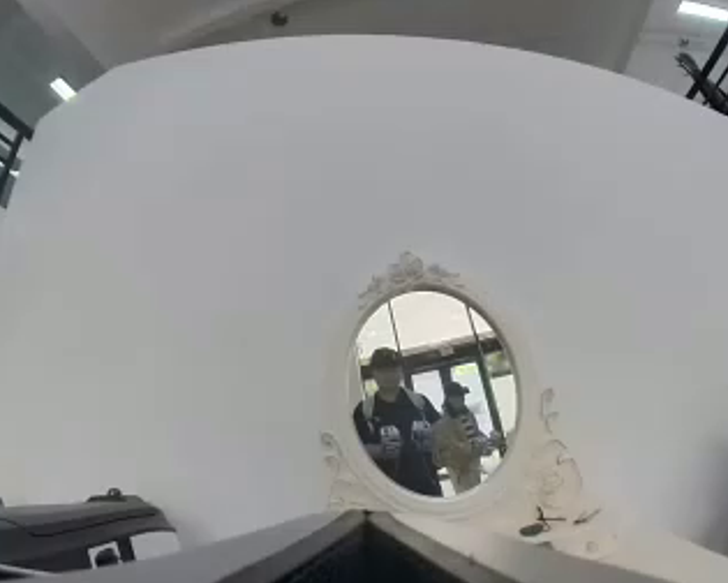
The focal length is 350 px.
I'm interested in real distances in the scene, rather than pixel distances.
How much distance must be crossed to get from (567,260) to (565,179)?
0.964 feet

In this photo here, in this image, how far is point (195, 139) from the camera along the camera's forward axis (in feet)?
4.215

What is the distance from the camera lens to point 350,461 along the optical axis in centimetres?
79.8

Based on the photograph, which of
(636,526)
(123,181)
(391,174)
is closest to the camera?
(636,526)

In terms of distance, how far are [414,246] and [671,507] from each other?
100.3 centimetres

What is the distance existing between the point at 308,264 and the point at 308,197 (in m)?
0.238

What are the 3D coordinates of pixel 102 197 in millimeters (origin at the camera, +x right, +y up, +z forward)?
(-1055, 412, 1240)

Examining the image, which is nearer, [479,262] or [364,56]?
[479,262]

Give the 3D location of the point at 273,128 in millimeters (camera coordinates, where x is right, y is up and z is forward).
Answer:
(-329, 609, 1248)

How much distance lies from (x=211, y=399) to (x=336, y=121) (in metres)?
1.014

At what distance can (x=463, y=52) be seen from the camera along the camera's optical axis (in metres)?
1.336

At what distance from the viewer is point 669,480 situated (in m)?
0.653

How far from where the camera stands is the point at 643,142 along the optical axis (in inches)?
41.41

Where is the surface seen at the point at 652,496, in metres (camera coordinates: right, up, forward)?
(0.747, -0.494, 0.645)

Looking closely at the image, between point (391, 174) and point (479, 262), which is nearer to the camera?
point (479, 262)

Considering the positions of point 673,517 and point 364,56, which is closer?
point 673,517

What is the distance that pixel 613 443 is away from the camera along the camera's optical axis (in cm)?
71.4

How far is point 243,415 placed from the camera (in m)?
0.861

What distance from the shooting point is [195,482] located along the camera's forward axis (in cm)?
80.0

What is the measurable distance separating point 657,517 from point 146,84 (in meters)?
2.648

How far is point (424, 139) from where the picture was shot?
113.6 cm

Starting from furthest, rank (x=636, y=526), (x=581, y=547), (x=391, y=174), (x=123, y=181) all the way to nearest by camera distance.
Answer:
1. (x=123, y=181)
2. (x=391, y=174)
3. (x=636, y=526)
4. (x=581, y=547)

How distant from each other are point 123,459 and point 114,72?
2126 millimetres
